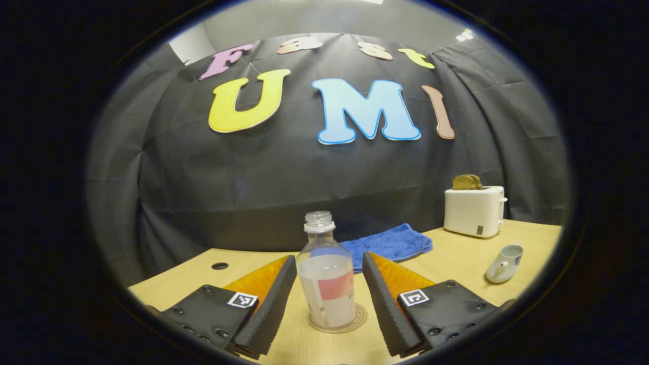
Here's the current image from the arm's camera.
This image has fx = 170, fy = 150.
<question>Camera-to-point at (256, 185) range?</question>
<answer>About 47.6cm</answer>
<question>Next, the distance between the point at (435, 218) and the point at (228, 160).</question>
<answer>About 79.6cm</answer>
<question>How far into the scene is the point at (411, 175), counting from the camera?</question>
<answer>About 50.6cm</answer>
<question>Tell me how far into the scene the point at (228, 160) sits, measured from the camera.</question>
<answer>About 47.2cm</answer>
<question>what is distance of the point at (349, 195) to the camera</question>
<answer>About 49.3cm</answer>
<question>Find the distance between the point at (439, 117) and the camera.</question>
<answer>About 52.6cm</answer>
